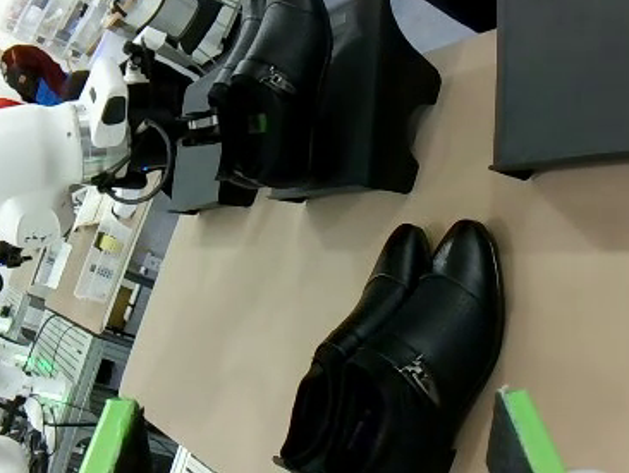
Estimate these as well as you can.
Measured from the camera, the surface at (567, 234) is 498 mm away.
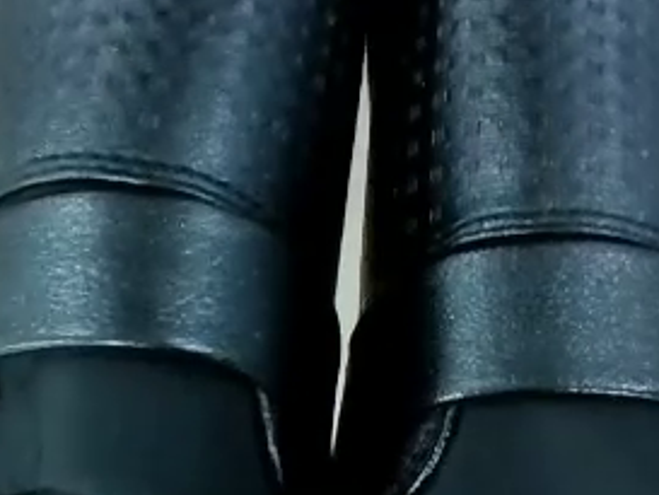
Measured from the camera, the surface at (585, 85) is 123 mm away.
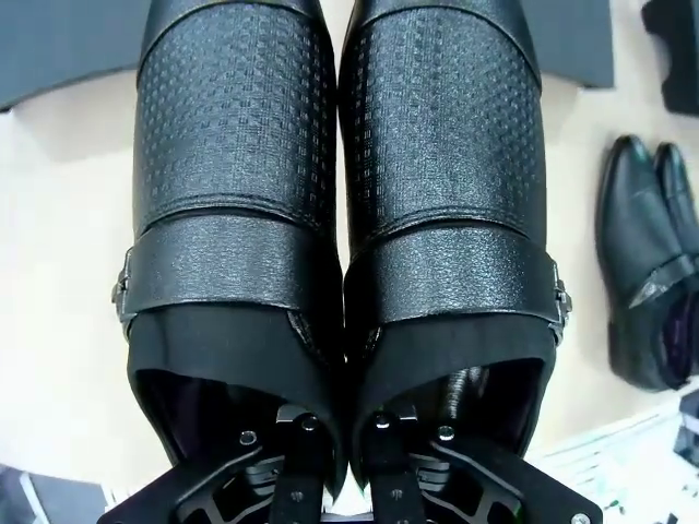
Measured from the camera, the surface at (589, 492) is 546 mm away.
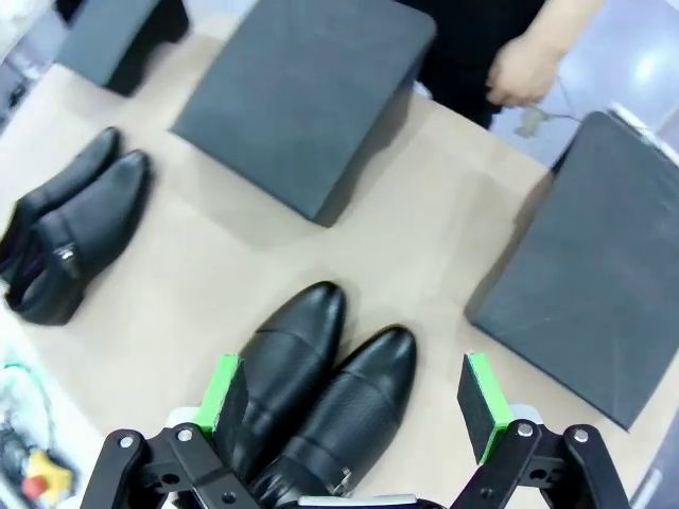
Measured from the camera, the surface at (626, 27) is 1270 mm away.
